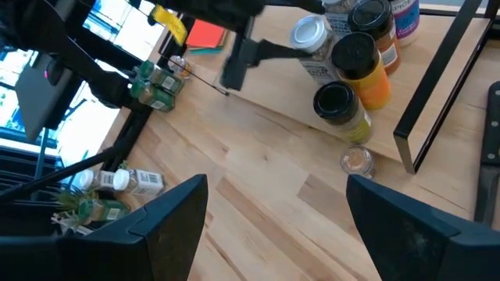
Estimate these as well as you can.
In real life, the green-lidded jar at pixel (151, 96) is about 11 centimetres long.
When the green-lidded jar at pixel (151, 96) and the silver-lidded spice jar at pixel (311, 37) are compared by camera distance, the farther is the green-lidded jar.
In reality, the green-lidded jar at pixel (151, 96) is 5 centimetres wide.
